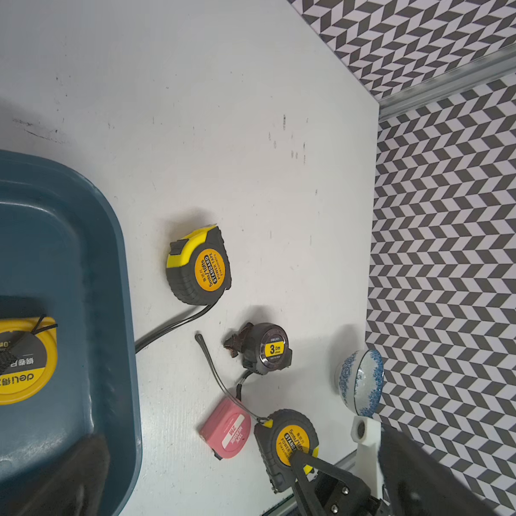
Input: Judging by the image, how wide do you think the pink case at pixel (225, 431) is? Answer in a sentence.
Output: I'd estimate 5.4 centimeters.
